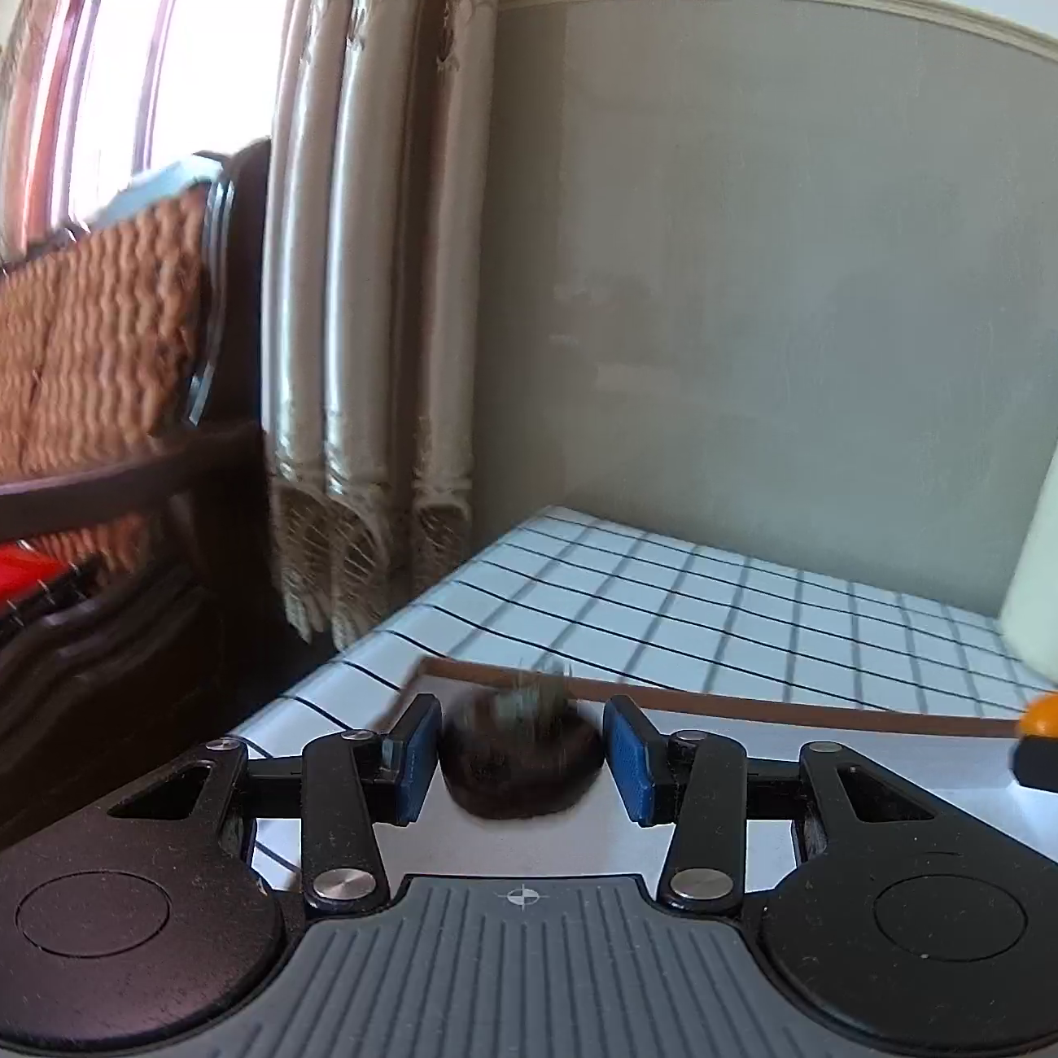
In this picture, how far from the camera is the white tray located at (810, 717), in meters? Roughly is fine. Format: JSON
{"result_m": 0.25}

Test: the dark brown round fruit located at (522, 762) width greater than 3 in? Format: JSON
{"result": false}

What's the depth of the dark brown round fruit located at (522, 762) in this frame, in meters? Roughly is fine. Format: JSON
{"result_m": 0.12}

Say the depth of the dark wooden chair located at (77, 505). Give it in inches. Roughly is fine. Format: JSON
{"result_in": 16}

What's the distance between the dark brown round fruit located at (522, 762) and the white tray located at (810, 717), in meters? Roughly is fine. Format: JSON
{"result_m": 0.18}

